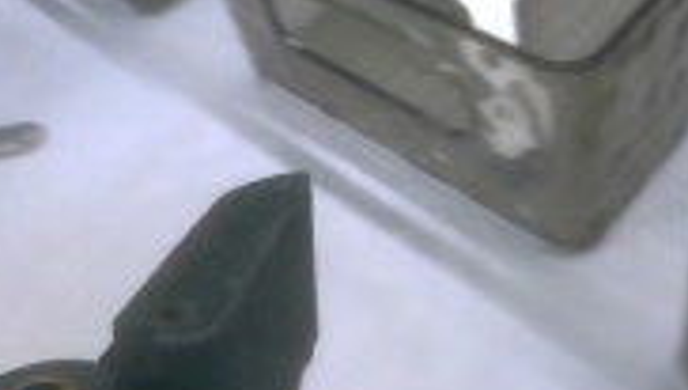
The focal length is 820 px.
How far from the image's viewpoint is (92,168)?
0.997 ft

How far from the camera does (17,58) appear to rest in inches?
13.90

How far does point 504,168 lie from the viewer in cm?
22.5

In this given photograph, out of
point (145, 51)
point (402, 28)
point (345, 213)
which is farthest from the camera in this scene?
point (145, 51)

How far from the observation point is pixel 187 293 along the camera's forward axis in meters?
0.07

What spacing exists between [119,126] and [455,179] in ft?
0.43

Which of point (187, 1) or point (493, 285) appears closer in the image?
point (493, 285)

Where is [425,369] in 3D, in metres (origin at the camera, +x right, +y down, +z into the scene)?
(0.023, 0.048, 0.226)

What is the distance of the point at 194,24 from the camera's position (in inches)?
13.52

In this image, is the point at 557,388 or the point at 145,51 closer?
the point at 557,388

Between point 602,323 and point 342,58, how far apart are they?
0.11 m

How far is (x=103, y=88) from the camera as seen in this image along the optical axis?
0.33m

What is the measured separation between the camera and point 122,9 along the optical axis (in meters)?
0.36

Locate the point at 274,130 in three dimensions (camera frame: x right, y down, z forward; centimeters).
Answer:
(-2.3, -2.3, 29.6)

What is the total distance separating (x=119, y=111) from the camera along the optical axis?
319mm

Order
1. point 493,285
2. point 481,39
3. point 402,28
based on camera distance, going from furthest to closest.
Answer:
point 493,285 > point 402,28 > point 481,39

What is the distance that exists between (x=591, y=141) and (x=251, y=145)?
0.13 m

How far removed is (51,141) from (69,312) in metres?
0.08

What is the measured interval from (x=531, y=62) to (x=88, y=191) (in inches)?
6.87

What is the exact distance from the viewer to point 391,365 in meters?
0.23

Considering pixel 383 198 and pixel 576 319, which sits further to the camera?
pixel 383 198

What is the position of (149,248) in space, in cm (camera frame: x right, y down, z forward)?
(-6.1, 1.7, 27.5)

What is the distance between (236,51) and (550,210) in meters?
0.15
